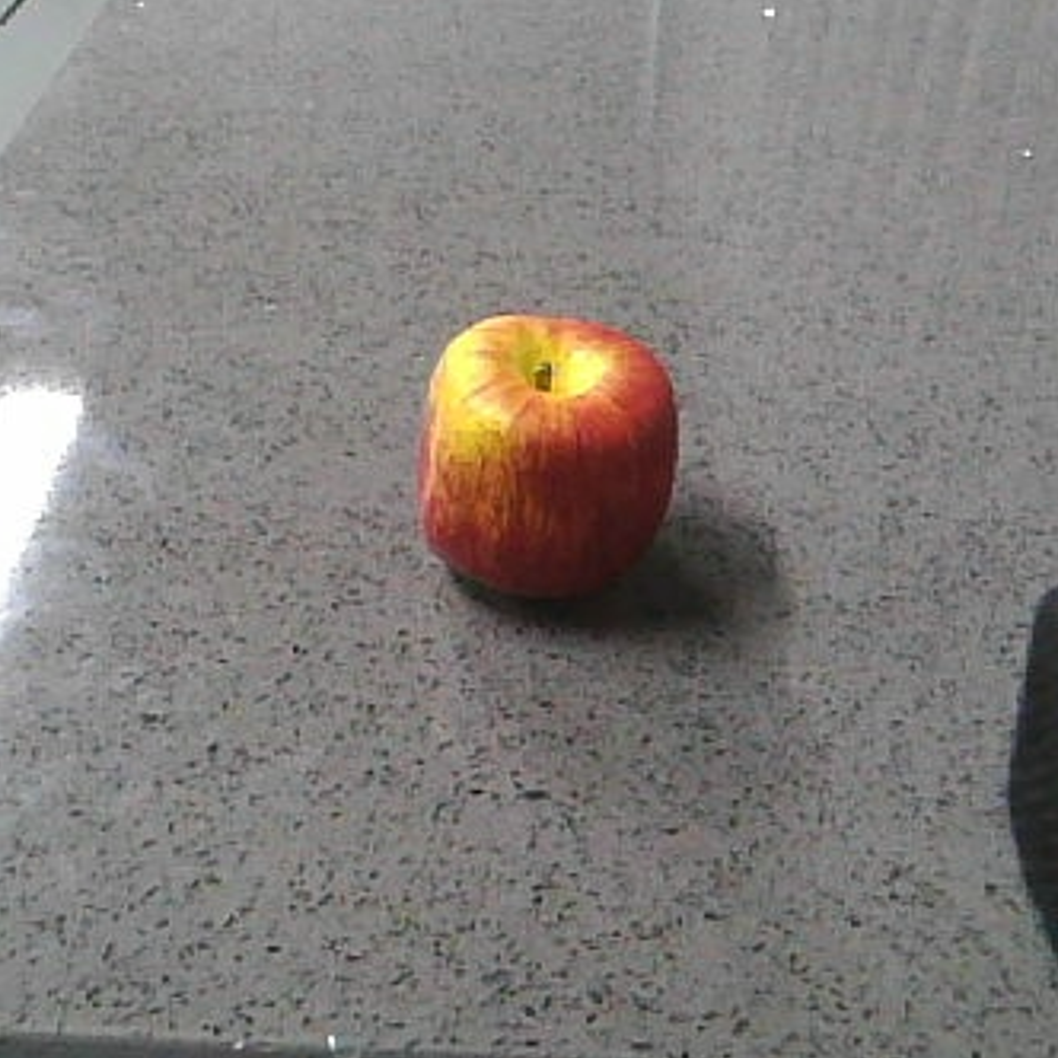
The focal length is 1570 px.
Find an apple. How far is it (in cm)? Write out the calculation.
Pixel: (546, 473)
Endpoints: (527, 597), (567, 320)
Apparent size = sqrt((567 - 527)^2 + (597 - 320)^2) = 280 px
True size: about 7.5 cm
Distance from the camera = focal length * true size / apparent size = 1570 * 7.5 / 280 = 42.1 cm
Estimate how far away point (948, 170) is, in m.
0.659
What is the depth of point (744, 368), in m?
0.526
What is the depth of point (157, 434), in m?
0.487
